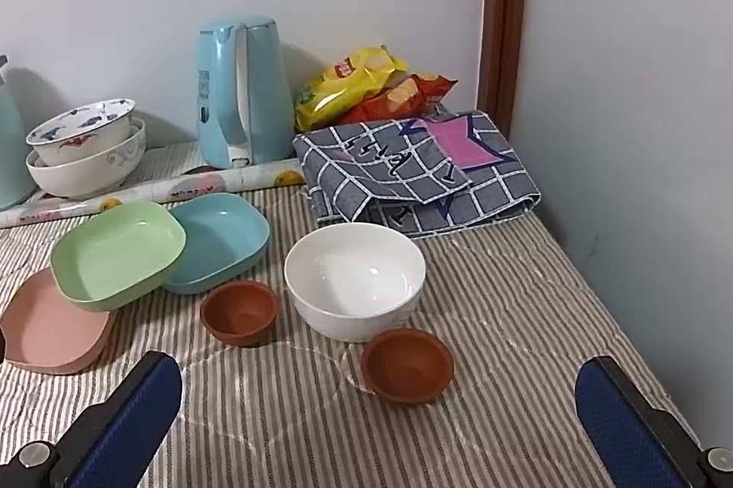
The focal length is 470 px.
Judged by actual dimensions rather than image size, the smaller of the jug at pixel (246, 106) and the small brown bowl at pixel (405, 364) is the small brown bowl.
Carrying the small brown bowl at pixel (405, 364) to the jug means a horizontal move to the left in the frame.
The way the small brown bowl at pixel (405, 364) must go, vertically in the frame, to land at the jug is up.
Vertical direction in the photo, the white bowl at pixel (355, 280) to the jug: up.
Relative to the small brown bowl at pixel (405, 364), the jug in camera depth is farther.
